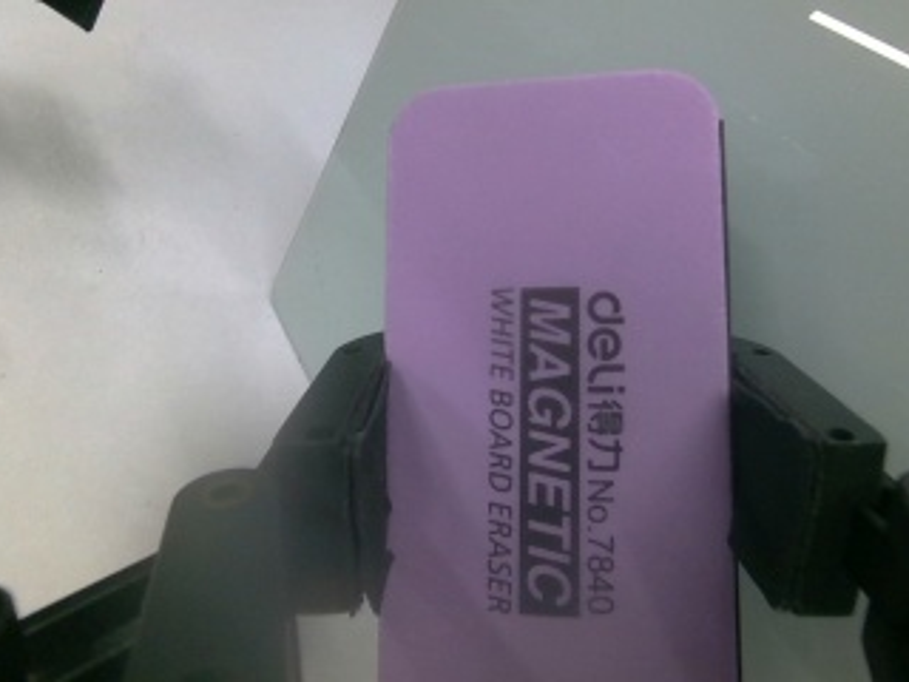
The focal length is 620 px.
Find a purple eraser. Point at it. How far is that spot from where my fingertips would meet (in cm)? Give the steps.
Where the fingertips would meet: at (542, 376), depth ≈ 11.2 cm
Purple eraser: at (563, 581), depth ≈ 7.2 cm
Forward = object depth − fingertip depth = 7.2 − 11.2 = -4.0 cm
Right of the fingertips ≈ -0.1 cm
Down from the fingertips ≈ 2.2 cm
Distance = √(forward² + right² + down²) = √((-4.0)² + (-0.1)² + 2.2²) = 4.6 cm
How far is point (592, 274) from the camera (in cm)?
7.7
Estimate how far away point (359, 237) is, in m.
0.193
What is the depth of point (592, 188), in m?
0.079
